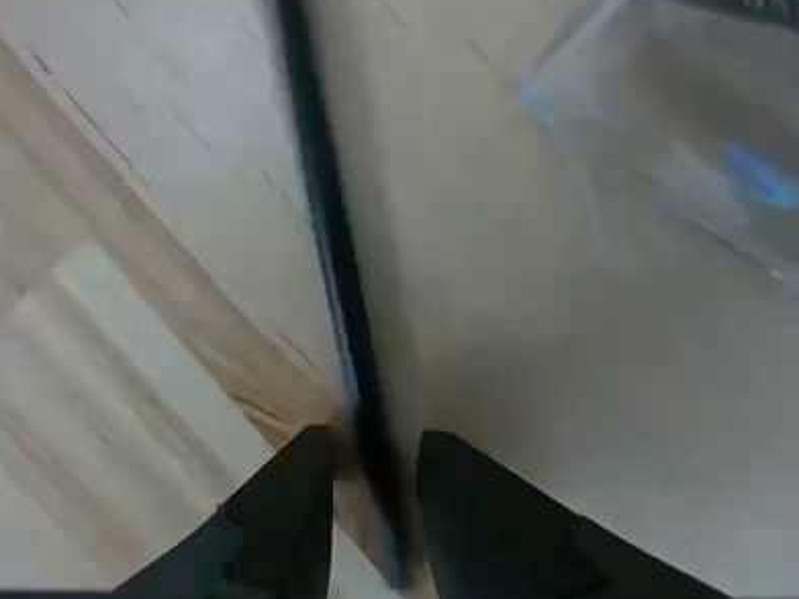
<question>Left or right of the claw is the thin dark brush at pixel (330, 281)? Reply in plain English.</question>
<answer>In the photo, the thin dark brush at pixel (330, 281) is found to the left of the gripper.</answer>
<question>From this vantage point, how far off is the thin dark brush at pixel (330, 281)? Reply in plain English.</question>
<answer>The thin dark brush at pixel (330, 281) lies at roughly 10.3cm from the camera.</answer>
<question>From the gripper's perspective, how far above or below its aim is the thin dark brush at pixel (330, 281)? Reply in plain English.</question>
<answer>To bring the jaws onto the thin dark brush at pixel (330, 281) vertically in the wrist view, the gripper should travel 3.0cm up.</answer>
